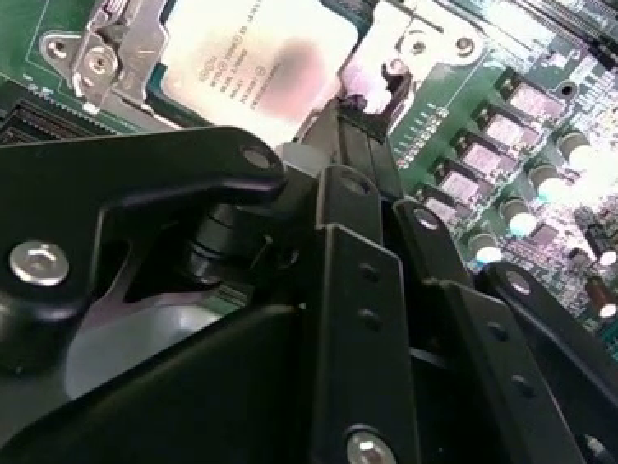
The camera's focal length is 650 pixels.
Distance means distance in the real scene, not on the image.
> What is the distance between pixel (137, 329) and pixel (2, 99), measured point to point? Tell me briefly.
Straight-line distance, pixel (137, 329) to pixel (2, 99): 8.0 cm.
> Which would the camera see as farther away: pixel (252, 119) or pixel (142, 280)? Use a full sentence.
Between pixel (252, 119) and pixel (142, 280), the more distant from the lens is pixel (252, 119).
> Say the depth of pixel (582, 22). Use a full sentence.
The z-distance from the camera to pixel (582, 22) is 16.3 cm.
> I need to know which is nearer the camera, pixel (137, 329) or pixel (267, 134). Use a full sentence.
Measured from the camera, the closer of pixel (137, 329) and pixel (267, 134) is pixel (267, 134).
> I want to know how far pixel (605, 293) is from the camera. Use a full sentence.
Relative to the camera, pixel (605, 293) sits at a depth of 21.0 cm.
> Not the pixel distance, the real one: how far is pixel (142, 280) from pixel (267, 134)? Use a full sentence.
Measured point to point, pixel (142, 280) and pixel (267, 134) are 8.1 cm apart.
